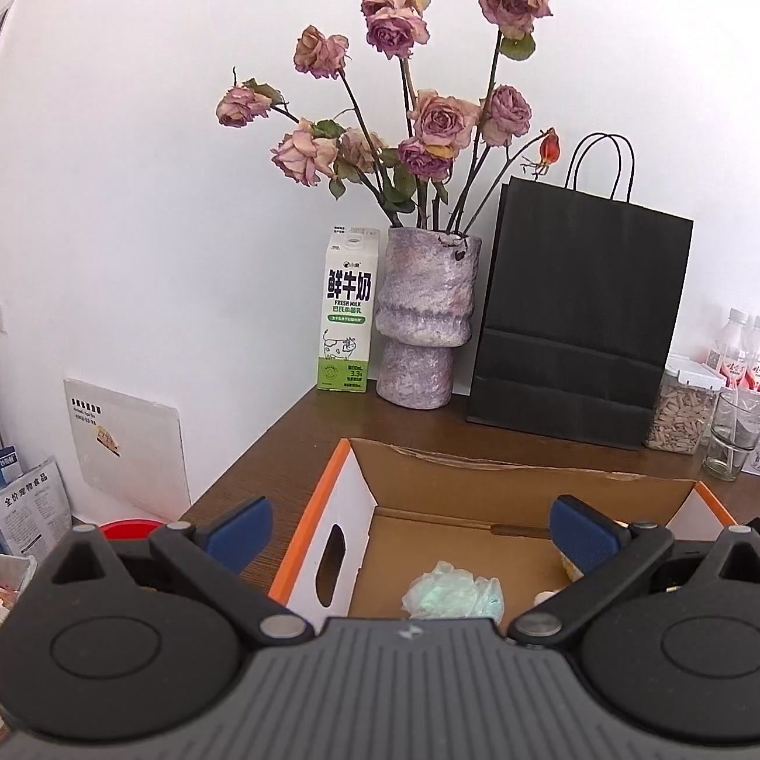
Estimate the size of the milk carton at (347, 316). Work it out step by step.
Actual size ≈ 23.2 cm
Edge pixels: (342, 390), (354, 227)
Size in the image = sqrt((354 - 342)^2 + (390 - 227)^2) = 163 px
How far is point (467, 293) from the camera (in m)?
0.555
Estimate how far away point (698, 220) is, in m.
0.531
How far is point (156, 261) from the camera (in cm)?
71.6
